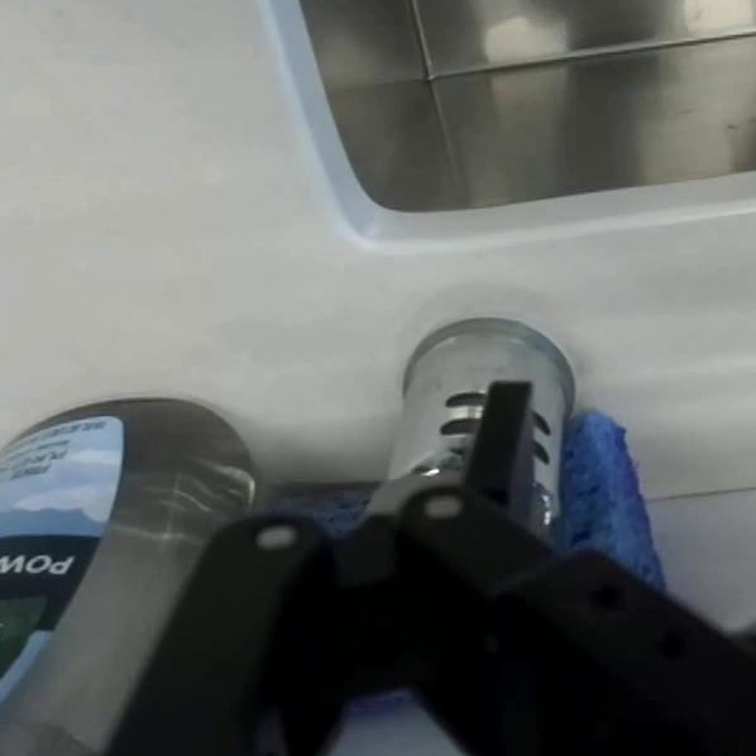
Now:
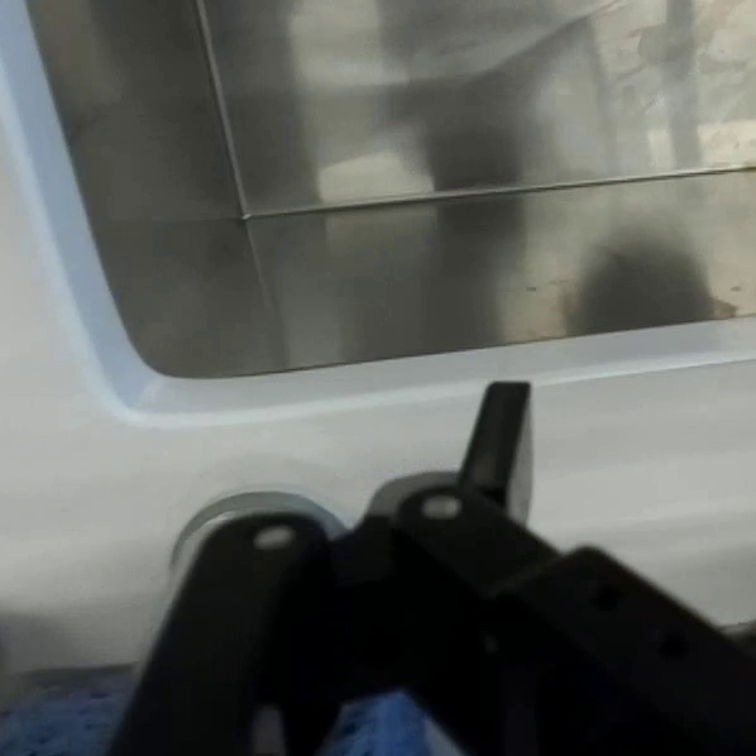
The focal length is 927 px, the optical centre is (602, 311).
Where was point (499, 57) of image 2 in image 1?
out of view
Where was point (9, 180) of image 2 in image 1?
[251, 8]
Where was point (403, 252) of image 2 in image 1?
[590, 102]
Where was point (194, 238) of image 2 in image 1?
[385, 98]
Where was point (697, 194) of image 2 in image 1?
out of view
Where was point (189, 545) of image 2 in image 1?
[418, 367]
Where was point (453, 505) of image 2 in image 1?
on the gripper
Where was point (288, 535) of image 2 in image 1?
on the gripper
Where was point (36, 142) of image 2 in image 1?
out of view
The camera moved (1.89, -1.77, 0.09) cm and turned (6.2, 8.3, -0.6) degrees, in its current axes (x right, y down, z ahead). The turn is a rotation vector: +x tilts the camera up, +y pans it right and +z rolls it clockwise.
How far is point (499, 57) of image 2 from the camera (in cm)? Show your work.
In image 1: out of view, so can't triangulate
Estimated depth: about 36.6 cm
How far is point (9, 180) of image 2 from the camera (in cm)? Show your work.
In image 1: (251, 8)
Lens distortion: small
Corrected for the turn = (251, 8) rotated by (-6.2, -8.3, 0.6) degrees = (104, 95)
Parallax in x = 104 - 9 = 95 px
Pixels from centre = 104 - 602 = -498 px
Depth = (focal length * move right - pixels from centre * move ahead) / parallax = (927 * 1.89 - (-498) * 0.09) / 95 = (1752.03 - (-44.82)) / 95 = 1796.85 / 95 = 18.9 cm
